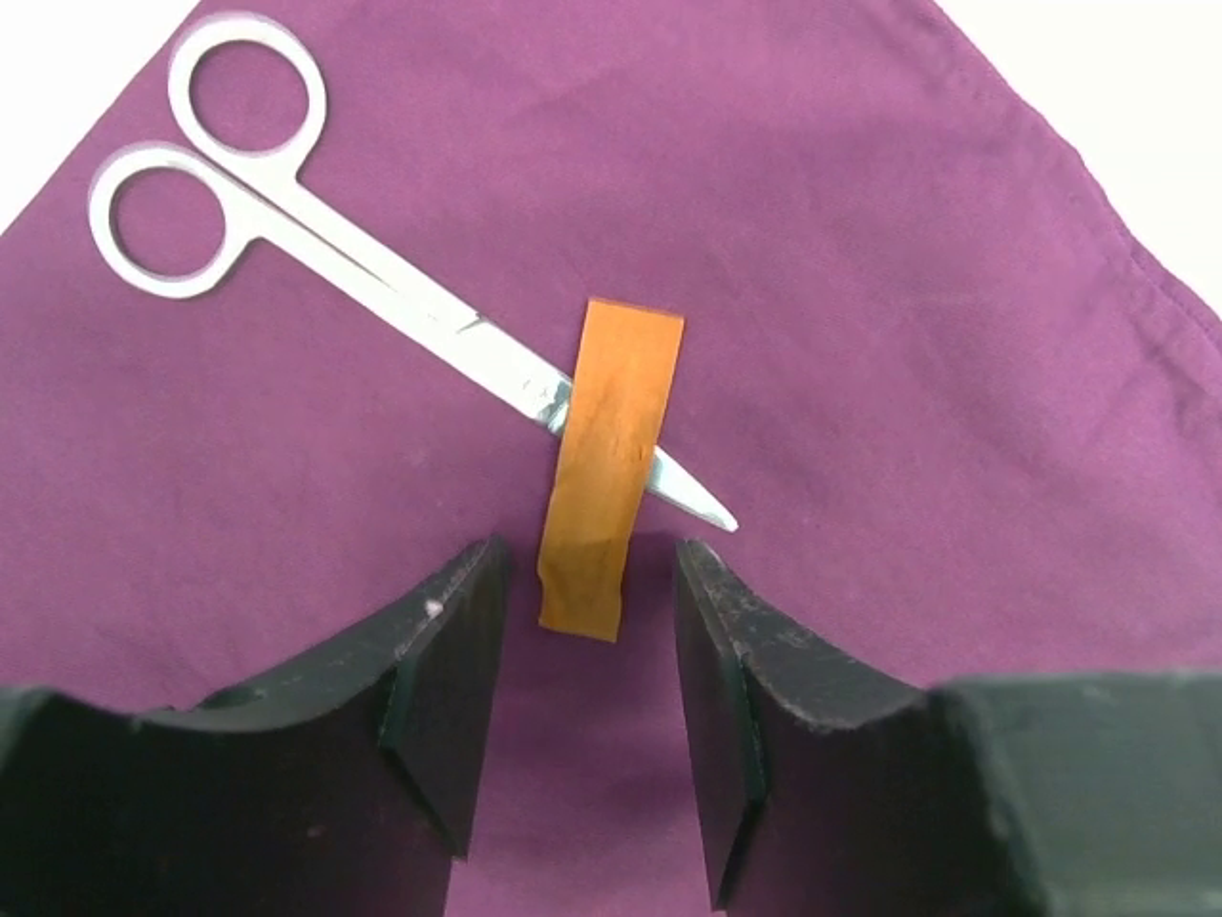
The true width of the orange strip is 1.8cm.
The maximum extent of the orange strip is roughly 6.7cm.
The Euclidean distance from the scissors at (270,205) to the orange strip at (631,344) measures 7.5cm.
